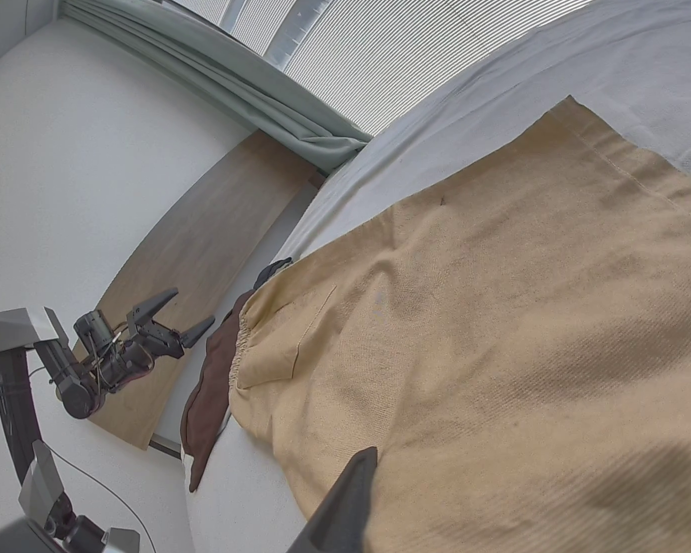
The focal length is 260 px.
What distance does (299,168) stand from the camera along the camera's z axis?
134.7 cm

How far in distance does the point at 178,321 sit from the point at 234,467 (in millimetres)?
756

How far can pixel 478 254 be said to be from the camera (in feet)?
0.498

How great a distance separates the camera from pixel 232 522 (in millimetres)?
198

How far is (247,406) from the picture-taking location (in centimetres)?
28.6

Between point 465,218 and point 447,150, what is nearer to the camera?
point 465,218

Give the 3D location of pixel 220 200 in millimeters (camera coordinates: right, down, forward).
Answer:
(-546, -337, 1087)

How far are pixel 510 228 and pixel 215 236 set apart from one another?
43.33 inches

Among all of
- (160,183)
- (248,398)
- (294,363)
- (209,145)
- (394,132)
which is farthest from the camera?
(209,145)

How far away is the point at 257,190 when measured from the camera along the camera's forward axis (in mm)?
1194

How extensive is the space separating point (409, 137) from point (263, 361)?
50.8 cm

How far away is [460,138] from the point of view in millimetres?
312

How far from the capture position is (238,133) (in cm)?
125.7

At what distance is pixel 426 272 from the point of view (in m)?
0.174

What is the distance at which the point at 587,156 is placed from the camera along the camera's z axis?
0.402 ft

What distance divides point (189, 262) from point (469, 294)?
1058 mm

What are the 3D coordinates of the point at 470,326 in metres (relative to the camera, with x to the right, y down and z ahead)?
(0.064, 0.025, 0.121)

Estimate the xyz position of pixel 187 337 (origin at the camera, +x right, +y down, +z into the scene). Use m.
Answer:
(-0.252, 0.088, 0.373)

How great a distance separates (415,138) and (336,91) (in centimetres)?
84.3

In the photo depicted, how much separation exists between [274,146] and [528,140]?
4.514 feet

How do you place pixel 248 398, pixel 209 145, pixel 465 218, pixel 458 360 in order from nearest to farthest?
pixel 458 360
pixel 465 218
pixel 248 398
pixel 209 145

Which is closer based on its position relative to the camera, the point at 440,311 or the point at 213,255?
the point at 440,311

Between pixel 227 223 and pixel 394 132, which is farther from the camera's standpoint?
pixel 227 223
